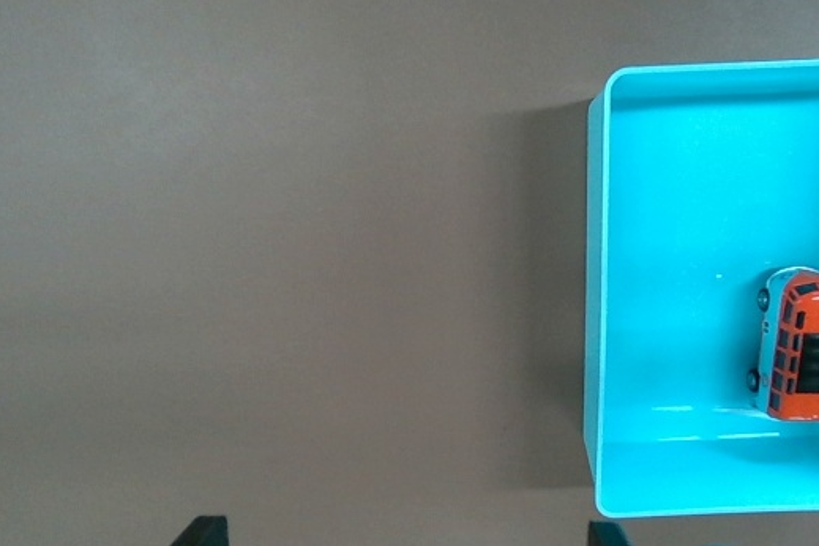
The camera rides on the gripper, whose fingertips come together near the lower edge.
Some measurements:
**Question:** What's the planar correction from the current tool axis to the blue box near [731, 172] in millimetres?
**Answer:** right by 238 mm; up by 132 mm

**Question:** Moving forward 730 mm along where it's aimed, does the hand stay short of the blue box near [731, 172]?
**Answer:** no

